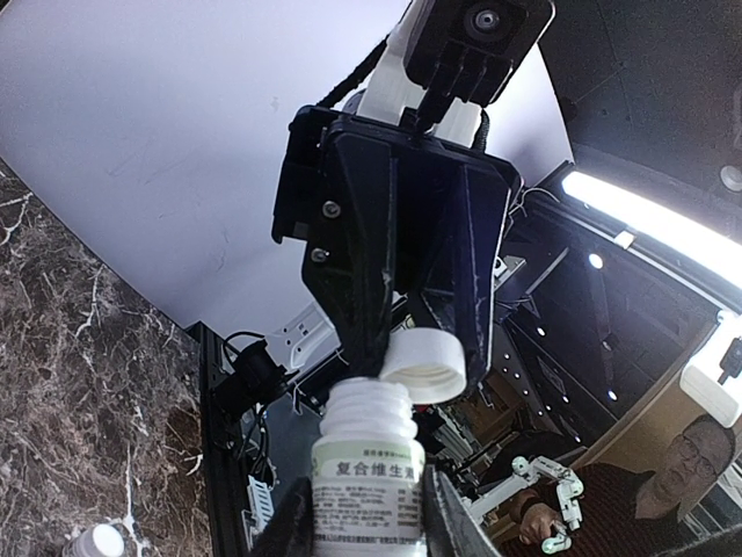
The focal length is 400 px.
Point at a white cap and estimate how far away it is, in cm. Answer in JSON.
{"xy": [426, 362], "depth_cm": 9.6}
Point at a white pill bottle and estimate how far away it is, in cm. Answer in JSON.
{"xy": [366, 457], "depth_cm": 8.3}
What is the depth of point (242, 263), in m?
0.75
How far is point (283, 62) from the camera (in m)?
0.60
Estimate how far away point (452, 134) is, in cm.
16.3
